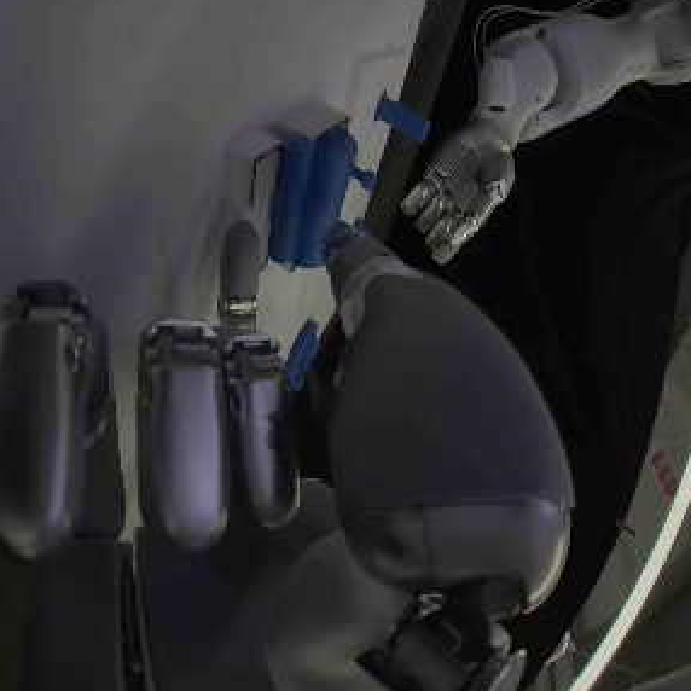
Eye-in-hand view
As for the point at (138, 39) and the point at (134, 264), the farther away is the point at (134, 264).
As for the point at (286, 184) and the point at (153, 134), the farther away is the point at (286, 184).
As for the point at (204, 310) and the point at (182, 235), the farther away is the point at (204, 310).
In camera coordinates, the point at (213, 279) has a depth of 14 cm.
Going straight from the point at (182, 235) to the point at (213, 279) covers 3 cm.
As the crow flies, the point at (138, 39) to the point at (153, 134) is 2 cm.
